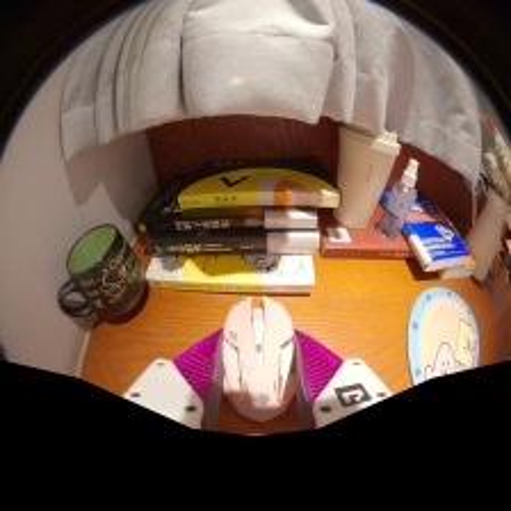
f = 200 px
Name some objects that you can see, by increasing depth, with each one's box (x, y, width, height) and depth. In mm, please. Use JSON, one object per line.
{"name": "black mug", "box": [57, 224, 89, 95], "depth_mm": 149}
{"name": "white tumbler", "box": [333, 125, 69, 103], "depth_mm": 202}
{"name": "clear spray bottle", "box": [376, 160, 41, 80], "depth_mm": 214}
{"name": "book", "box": [146, 253, 169, 41], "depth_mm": 230}
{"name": "book", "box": [146, 228, 173, 28], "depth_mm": 231}
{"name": "book", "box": [135, 176, 184, 57], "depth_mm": 246}
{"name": "book", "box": [178, 155, 162, 55], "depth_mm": 247}
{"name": "book", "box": [319, 203, 96, 57], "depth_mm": 268}

